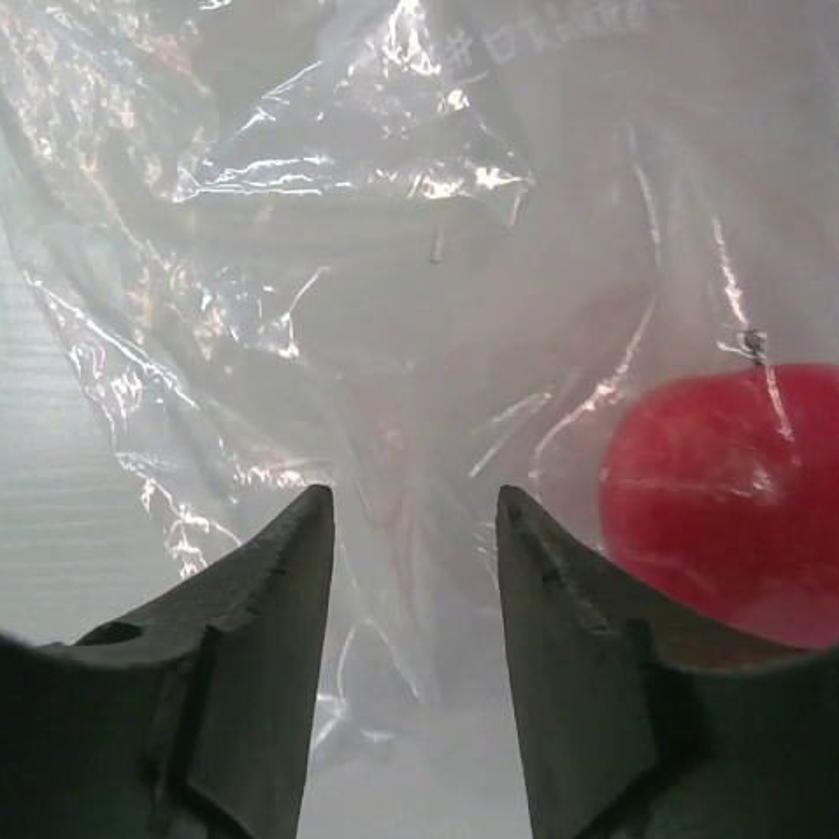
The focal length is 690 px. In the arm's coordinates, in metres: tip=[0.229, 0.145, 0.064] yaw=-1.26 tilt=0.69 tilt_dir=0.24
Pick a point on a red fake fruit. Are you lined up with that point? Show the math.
Red fake fruit: at (767, 501)
Where the gripper would land if lowered straight down: (403, 442)
Gap right in the image: about 0.073 m
Gap up in the image: about 0.002 m
Image right, in the arm's axes = (cos(yaw), sin(yaw)) = (cos(-1.26), sin(-1.26)) = (0.306, -0.952)
Image up, in the arm's axes = (-sin(yaw), cos(yaw)) = (0.952, 0.306)
Move = gap right * image right + gap up * image up = 0.073 * (0.306, -0.952) + 0.002 * (0.952, 0.306) = (0.024, -0.069) m
Goal = tip + move = (0.229, 0.145) + (0.024, -0.069) = (0.253, 0.076) m
Length of the move = sqrt(0.024^2 + (-0.069)^2) = 0.073 m
Lined up (within 0.02 m)? 0.073 >= 0.02, so no
